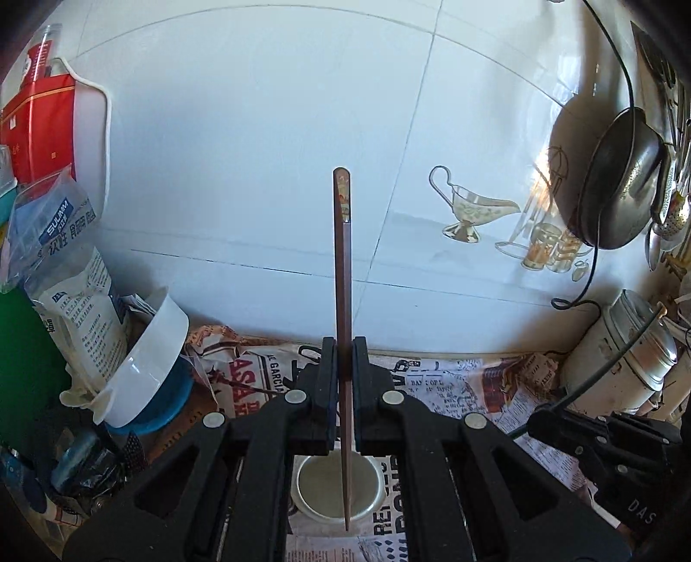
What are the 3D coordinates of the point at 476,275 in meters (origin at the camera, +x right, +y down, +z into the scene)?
(0.175, -0.004, 0.327)

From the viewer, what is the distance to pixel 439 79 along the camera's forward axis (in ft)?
0.611

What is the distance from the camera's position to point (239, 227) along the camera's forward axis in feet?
0.893

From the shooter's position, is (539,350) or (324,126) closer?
(324,126)

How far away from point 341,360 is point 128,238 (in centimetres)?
33.9

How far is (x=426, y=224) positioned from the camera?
0.921 feet

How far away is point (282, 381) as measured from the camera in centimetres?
37.0

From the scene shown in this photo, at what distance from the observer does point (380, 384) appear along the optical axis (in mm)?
86

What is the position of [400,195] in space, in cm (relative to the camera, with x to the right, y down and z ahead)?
(5.5, -8.5, 26.0)

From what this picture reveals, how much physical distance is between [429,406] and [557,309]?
306 mm

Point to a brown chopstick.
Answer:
(342, 303)

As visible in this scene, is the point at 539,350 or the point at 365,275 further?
the point at 539,350

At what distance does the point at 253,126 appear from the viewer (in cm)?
20.9

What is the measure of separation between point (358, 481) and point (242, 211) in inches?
12.03

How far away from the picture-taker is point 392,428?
0.068m

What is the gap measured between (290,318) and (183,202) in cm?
20.5

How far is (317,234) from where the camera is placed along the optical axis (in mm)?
284

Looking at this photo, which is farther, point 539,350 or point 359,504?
point 539,350
